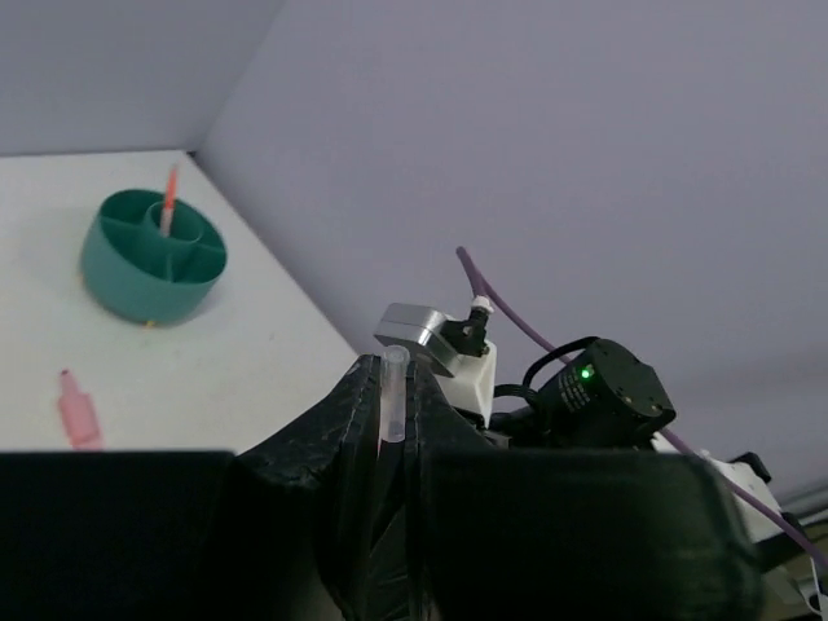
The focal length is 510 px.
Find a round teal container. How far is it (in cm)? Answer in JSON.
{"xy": [145, 274], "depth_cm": 54.0}
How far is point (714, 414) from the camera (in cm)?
69.4
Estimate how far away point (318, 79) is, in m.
0.772
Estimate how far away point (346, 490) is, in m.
0.064
